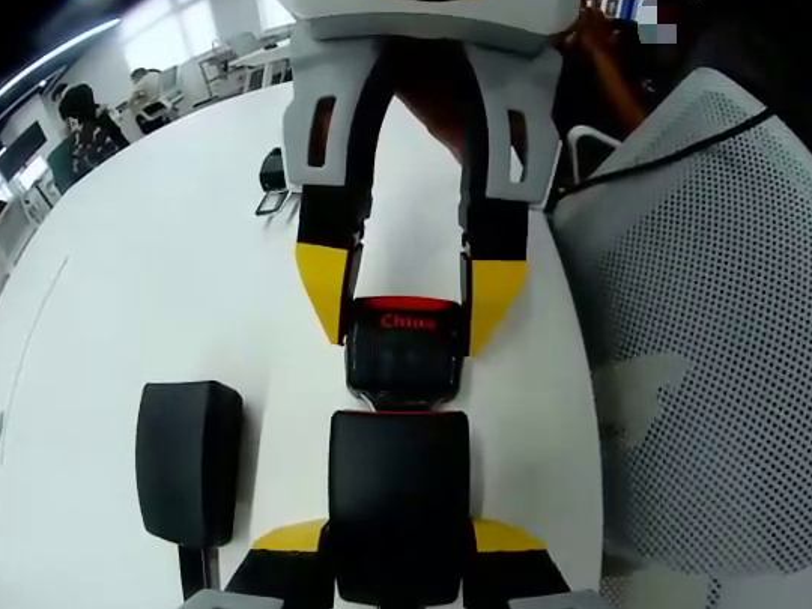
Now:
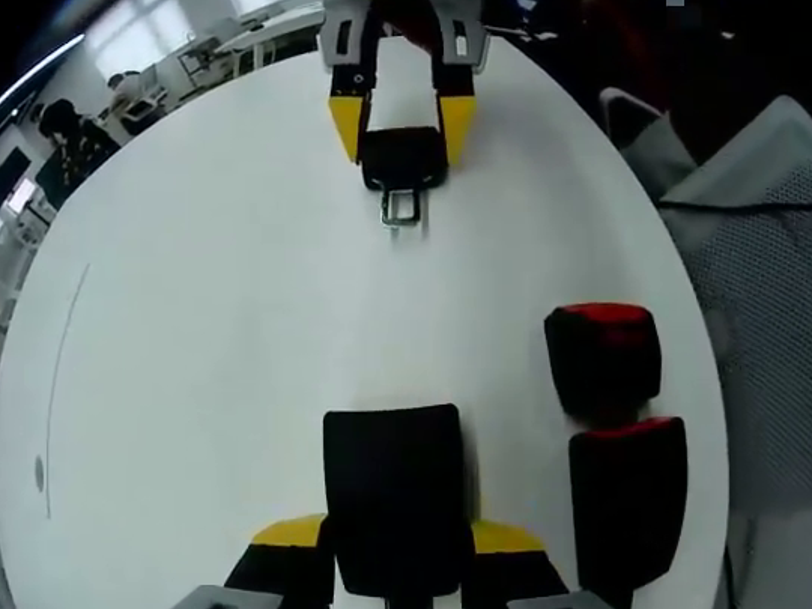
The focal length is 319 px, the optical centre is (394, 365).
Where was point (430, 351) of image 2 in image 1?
[252, 348]
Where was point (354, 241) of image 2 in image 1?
[231, 259]
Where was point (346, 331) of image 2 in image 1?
[203, 329]
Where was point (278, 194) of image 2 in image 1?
[199, 218]
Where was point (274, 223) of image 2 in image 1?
[188, 242]
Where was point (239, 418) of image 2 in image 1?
[127, 389]
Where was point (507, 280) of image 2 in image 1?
hidden
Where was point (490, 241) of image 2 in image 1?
hidden
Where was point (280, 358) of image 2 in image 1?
[159, 346]
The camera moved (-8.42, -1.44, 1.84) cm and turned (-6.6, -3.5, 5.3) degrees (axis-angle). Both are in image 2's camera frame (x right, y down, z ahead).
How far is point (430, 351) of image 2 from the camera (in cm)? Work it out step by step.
Same point in image 1: (252, 348)
Lens distortion: too large to triangulate
Depth: about 14.3 cm
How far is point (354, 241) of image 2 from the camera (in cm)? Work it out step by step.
Same point in image 1: (231, 259)
Lens distortion: too large to triangulate
Depth: about 16.6 cm
